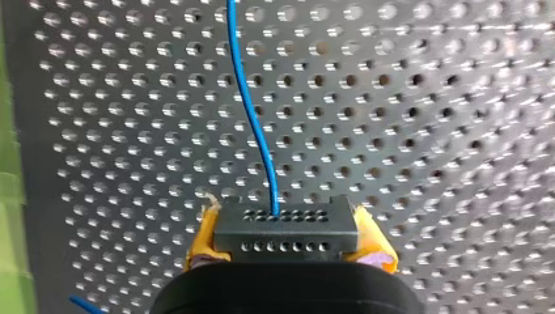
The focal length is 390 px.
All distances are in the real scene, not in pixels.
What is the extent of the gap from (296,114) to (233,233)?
0.16 m

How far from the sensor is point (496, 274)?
27.1cm

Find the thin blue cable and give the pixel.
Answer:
(251, 111)

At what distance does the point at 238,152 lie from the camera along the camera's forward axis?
27.6 centimetres

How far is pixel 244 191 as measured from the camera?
0.28 m

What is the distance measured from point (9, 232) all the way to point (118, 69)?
17.4cm

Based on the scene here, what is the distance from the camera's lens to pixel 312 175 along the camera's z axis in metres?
0.27

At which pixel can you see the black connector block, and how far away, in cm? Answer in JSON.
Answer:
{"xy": [286, 226], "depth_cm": 11.0}

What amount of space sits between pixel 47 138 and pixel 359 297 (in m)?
0.29

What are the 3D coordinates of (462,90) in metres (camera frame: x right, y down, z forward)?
(0.111, -0.047, 0.239)

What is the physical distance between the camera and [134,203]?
29.9cm

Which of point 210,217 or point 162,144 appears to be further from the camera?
point 162,144

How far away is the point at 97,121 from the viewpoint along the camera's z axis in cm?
28.3

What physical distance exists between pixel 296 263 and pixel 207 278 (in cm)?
1.9

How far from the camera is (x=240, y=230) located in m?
0.11

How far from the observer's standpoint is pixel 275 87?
256 millimetres

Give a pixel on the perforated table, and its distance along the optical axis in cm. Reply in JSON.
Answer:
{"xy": [426, 131], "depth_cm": 25.2}

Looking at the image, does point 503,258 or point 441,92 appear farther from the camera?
point 503,258

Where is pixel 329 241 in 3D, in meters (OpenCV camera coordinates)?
(0.014, 0.020, 0.107)

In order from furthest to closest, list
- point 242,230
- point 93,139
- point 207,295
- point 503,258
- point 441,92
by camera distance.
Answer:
point 93,139 > point 503,258 > point 441,92 > point 242,230 > point 207,295
